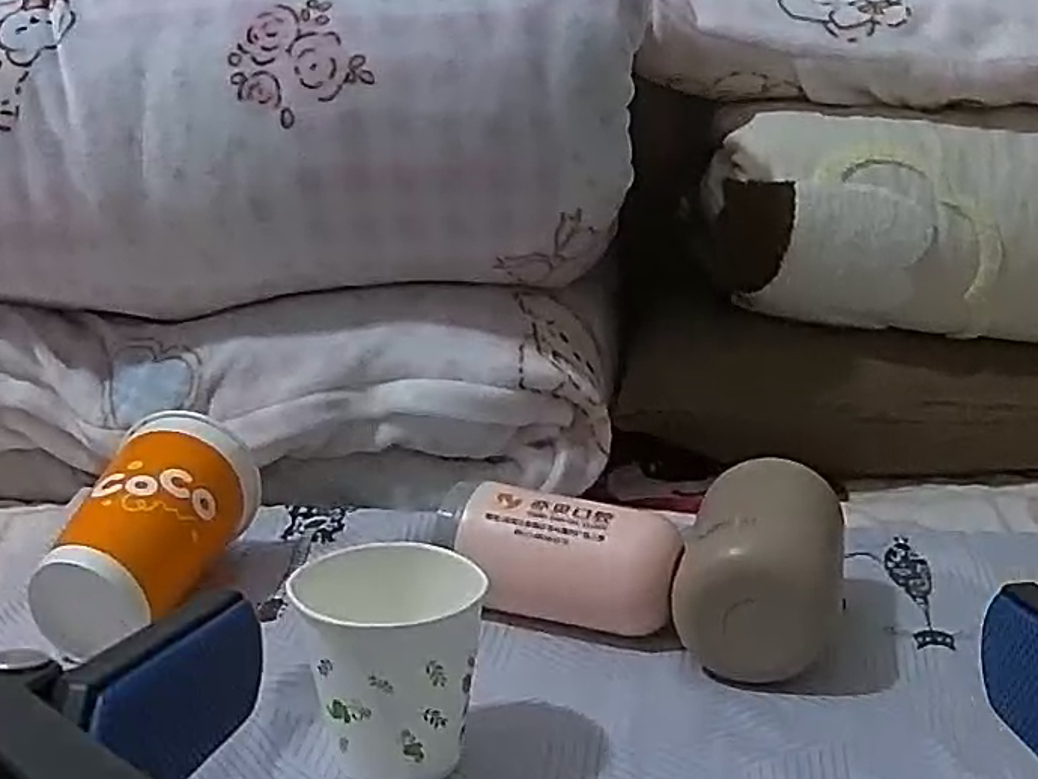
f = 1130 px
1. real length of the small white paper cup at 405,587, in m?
0.096 meters
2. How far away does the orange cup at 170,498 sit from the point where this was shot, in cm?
50.3 centimeters
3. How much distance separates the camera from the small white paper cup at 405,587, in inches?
16.6 inches
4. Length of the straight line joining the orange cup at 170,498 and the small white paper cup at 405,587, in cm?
15.5 centimeters
